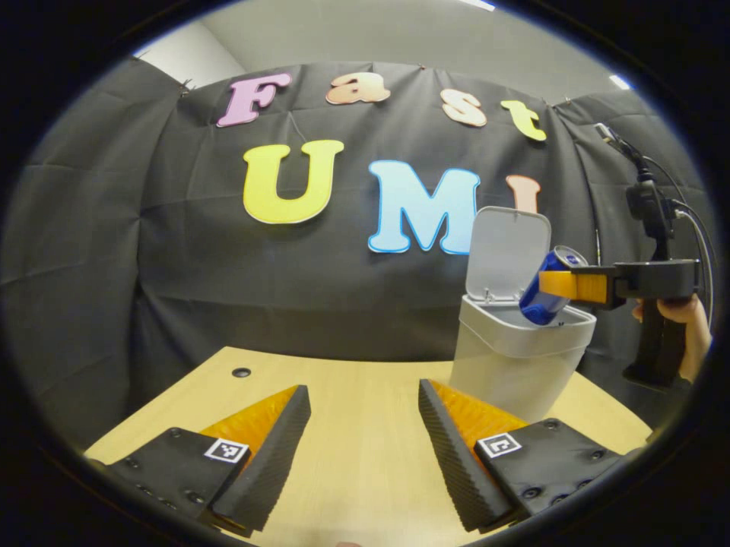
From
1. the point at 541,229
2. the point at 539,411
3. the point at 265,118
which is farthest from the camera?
the point at 265,118

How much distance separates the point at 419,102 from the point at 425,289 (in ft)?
2.38

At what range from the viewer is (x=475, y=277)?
0.45 metres

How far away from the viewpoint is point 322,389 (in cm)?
56.2

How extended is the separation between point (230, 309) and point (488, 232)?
31.27 inches

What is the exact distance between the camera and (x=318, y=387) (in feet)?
1.86

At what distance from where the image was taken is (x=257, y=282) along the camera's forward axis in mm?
712

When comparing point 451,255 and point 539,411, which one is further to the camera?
point 451,255

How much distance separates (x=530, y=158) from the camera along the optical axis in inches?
25.09

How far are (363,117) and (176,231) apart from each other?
0.80 meters

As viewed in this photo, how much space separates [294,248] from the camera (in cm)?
69.6

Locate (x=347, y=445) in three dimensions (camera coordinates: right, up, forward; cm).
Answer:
(-3.3, -37.9, 36.0)

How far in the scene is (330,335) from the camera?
2.393 feet

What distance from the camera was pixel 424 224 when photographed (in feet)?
2.23

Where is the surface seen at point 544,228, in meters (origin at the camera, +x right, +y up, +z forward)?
(0.411, 0.122, 0.440)

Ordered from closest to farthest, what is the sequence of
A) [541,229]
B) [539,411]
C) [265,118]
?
[539,411]
[541,229]
[265,118]

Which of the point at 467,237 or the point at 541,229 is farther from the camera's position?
the point at 467,237

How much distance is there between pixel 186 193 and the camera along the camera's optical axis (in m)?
0.68

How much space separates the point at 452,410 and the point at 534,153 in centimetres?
99.0

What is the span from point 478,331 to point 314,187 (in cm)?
60.7

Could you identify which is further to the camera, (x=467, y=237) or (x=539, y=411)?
(x=467, y=237)

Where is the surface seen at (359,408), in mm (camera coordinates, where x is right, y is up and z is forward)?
(-12, -359, 490)

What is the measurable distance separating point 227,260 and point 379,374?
624 mm
